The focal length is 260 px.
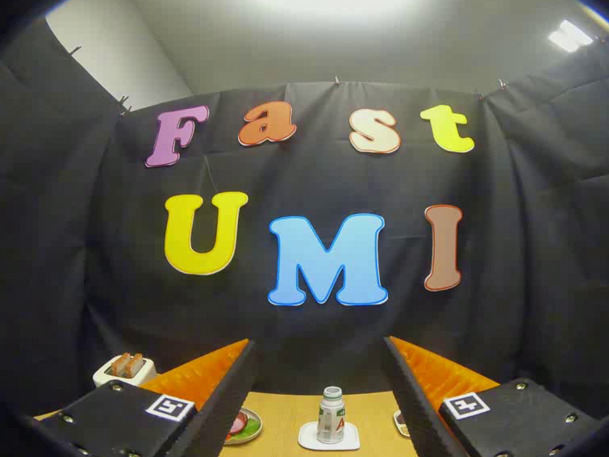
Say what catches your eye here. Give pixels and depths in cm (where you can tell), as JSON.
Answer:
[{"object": "green dish", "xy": [250, 428], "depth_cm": 42.9}, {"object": "white toaster", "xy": [124, 370], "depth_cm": 40.8}, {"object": "white coaster", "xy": [348, 441]}]

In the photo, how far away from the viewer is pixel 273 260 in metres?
0.763

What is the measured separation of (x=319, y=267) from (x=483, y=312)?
54.9cm

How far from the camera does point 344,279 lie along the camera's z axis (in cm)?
72.4

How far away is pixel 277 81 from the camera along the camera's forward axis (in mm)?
1661

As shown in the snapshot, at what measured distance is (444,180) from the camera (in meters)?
0.766

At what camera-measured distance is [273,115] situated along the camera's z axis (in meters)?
0.906

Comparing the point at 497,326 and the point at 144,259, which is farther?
the point at 144,259

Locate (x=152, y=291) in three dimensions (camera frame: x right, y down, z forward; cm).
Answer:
(-52.2, 24.0, 77.4)

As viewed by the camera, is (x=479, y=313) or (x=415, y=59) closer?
(x=479, y=313)

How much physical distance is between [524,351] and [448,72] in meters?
1.876

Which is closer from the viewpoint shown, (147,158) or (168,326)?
(168,326)

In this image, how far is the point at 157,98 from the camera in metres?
1.422

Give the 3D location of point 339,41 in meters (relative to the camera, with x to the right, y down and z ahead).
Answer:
(0.191, -1.376, 1.269)

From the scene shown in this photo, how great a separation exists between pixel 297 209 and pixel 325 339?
44.7 centimetres

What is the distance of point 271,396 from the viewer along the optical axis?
24.94 inches

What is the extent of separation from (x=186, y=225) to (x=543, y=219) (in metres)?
1.205

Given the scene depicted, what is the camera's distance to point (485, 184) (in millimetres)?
739
